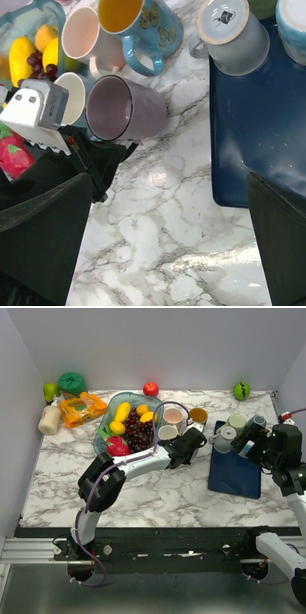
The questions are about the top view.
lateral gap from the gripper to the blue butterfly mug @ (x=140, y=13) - left 4.2 centimeters
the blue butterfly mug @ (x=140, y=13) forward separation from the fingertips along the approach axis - 27.1 centimeters
